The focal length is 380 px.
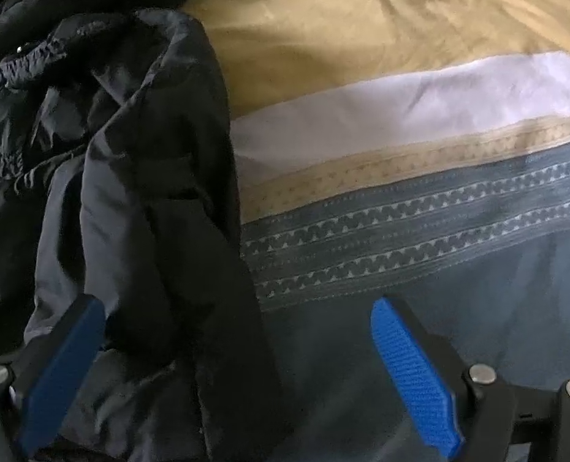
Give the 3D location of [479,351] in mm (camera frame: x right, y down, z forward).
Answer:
(92, 58, 154)

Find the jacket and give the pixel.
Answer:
(73, 124)

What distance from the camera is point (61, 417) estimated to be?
0.232 ft

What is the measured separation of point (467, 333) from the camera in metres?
0.159

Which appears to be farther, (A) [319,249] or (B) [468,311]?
(A) [319,249]

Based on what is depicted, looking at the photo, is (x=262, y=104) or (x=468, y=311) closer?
(x=468, y=311)

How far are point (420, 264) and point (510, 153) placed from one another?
0.289ft

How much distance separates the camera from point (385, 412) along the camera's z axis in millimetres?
154

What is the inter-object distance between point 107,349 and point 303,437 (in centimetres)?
9.7

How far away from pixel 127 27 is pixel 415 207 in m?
0.235

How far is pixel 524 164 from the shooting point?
0.602 feet

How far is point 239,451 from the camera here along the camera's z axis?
0.371ft

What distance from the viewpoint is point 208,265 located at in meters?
0.138

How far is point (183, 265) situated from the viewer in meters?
0.133

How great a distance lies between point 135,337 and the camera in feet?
0.384

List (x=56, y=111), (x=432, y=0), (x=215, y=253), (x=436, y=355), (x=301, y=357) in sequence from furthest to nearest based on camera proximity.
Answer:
(x=432, y=0)
(x=56, y=111)
(x=301, y=357)
(x=215, y=253)
(x=436, y=355)

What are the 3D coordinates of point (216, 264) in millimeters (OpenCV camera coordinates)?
(-26, 13, 141)

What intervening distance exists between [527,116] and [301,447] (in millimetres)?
222
